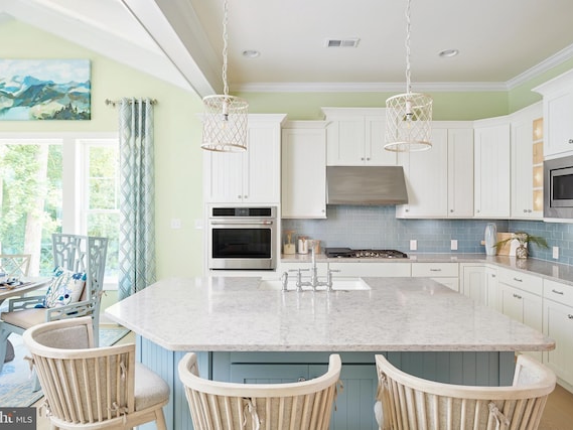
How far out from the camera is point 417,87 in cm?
442

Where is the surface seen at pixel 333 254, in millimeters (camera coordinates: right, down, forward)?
(510, 423, 4001)

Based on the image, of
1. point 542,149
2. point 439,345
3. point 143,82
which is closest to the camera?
point 439,345

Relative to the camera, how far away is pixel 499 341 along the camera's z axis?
55.3 inches

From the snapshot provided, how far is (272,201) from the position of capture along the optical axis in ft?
13.0

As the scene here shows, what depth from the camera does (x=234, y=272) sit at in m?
3.93

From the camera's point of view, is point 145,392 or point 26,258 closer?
point 145,392

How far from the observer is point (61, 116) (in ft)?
14.6

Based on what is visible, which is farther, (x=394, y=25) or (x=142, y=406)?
(x=394, y=25)

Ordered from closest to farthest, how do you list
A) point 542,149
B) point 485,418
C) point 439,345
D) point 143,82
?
point 485,418 → point 439,345 → point 542,149 → point 143,82

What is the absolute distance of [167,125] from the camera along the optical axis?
14.6ft

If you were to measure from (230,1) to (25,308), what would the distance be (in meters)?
3.27

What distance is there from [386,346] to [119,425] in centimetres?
104

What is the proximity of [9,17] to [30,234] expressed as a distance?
259 centimetres

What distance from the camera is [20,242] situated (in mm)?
4663

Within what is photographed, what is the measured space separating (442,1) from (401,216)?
2218mm

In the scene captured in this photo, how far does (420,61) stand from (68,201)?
4.31 metres

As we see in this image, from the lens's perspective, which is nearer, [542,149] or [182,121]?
[542,149]

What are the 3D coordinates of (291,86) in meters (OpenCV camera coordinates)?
(0.06, -1.53, 4.41)

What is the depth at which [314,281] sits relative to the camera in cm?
227

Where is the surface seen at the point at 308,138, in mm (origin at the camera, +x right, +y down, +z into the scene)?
(246, -847, 4116)

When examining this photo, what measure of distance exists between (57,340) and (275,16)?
8.65ft

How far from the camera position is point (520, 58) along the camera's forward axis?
12.1ft
